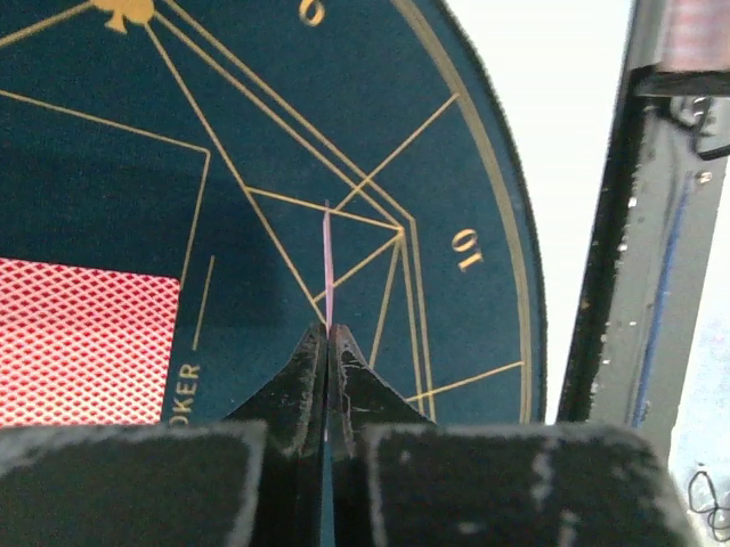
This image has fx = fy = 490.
- measured depth of the spot at x=199, y=146: 196 mm
- the spot at x=234, y=201 depth (from camera): 207 mm
- camera proximity the spot at x=722, y=354 vs the spot at x=423, y=313: the spot at x=423, y=313
- the spot at x=361, y=301 camera range: 247 mm
